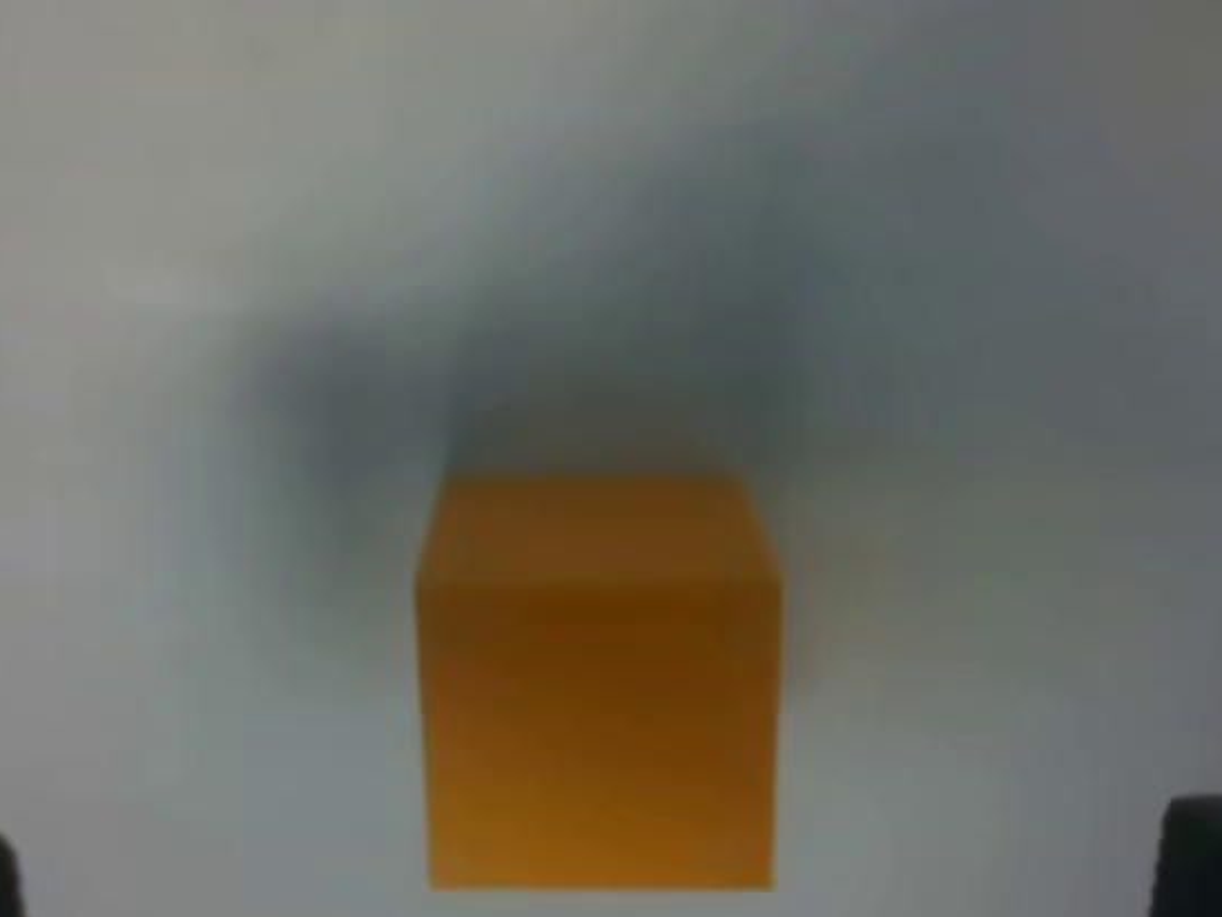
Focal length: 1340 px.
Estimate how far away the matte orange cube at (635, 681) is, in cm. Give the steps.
Real span ≈ 3.9 cm
Opposite edges: (420, 681), (779, 681)
Apparent span = 779 - 420 = 359 px
Distance = focal length × real span / apparent span = 1340 × 3.9 / 359 = 14.6 cm
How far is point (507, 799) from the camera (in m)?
0.152
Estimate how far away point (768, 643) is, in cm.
14.5
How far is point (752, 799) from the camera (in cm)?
15.1
